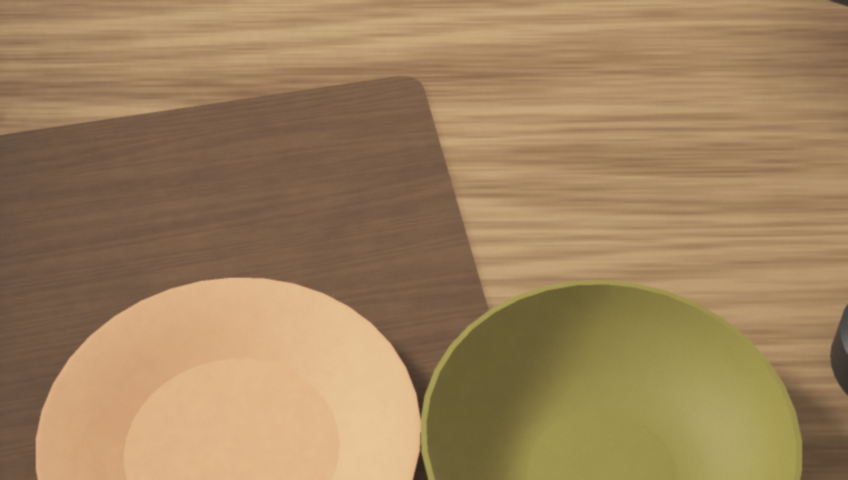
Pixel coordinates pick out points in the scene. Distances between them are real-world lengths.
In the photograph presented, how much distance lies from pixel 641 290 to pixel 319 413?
0.615 ft

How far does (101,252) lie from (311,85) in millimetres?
182

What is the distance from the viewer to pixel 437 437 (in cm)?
83.0

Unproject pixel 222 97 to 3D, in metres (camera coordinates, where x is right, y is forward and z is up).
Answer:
(-0.129, 1.029, 0.091)

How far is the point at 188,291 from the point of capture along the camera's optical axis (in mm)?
905

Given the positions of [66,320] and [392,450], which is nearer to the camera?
[392,450]

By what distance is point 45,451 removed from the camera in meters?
0.839

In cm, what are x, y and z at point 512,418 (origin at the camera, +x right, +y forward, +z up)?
(4.8, 86.9, -9.6)

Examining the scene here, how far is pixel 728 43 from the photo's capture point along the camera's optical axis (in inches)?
41.80

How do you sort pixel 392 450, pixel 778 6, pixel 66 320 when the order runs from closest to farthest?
pixel 392 450 < pixel 66 320 < pixel 778 6

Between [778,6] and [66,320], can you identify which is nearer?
[66,320]

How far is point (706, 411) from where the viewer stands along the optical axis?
0.866 metres

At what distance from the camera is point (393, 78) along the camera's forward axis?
3.407ft

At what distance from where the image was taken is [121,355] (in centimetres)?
88.5

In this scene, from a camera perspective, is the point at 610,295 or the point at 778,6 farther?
the point at 778,6

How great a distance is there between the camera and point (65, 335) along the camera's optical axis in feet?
2.989

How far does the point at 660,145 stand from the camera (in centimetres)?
100.5

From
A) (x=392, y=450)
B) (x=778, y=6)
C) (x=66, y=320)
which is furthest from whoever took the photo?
(x=778, y=6)

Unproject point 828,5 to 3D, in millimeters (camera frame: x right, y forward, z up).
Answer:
(273, 1085, 158)

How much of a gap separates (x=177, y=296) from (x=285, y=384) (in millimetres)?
80

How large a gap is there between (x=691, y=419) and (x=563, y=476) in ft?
0.256

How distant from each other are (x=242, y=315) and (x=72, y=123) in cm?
20.0

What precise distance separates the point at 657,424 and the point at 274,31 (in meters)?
0.382
